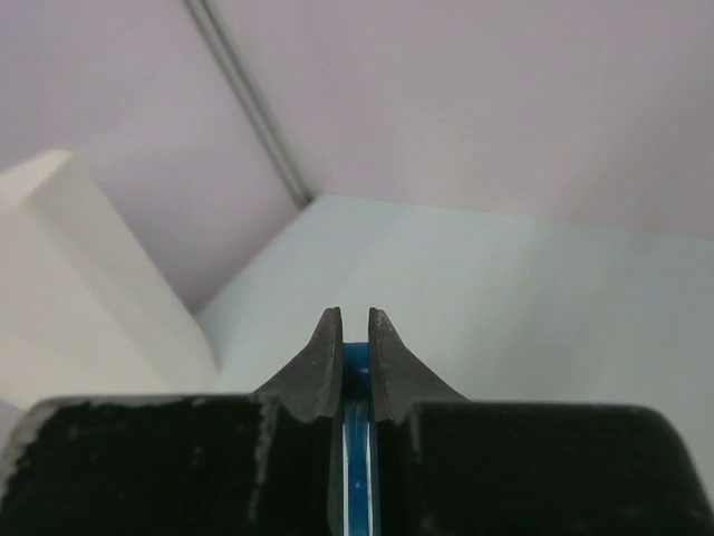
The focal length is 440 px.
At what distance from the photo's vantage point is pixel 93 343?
405 mm

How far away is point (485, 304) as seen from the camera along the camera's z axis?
0.47 metres

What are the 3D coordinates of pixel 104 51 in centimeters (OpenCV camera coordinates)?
(-32.9, -28.3, 55.2)

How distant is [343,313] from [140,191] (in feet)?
1.15

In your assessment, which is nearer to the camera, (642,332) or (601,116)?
(642,332)

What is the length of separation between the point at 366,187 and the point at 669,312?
17.91 inches

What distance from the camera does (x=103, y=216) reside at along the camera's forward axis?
1.351 feet

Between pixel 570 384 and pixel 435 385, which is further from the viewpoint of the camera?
pixel 570 384

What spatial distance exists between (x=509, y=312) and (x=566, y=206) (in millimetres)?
153

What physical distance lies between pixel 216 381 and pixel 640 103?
536 mm

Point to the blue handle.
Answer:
(355, 447)

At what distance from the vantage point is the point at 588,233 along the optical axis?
1.610 feet

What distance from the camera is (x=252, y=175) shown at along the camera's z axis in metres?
0.76

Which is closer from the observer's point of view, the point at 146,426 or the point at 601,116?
the point at 146,426

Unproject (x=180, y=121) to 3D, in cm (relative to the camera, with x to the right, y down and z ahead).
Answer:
(-26.9, -22.5, 64.4)

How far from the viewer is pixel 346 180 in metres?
0.73

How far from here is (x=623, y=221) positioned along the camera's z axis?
1.543ft

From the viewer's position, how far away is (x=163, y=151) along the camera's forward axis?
25.04 inches
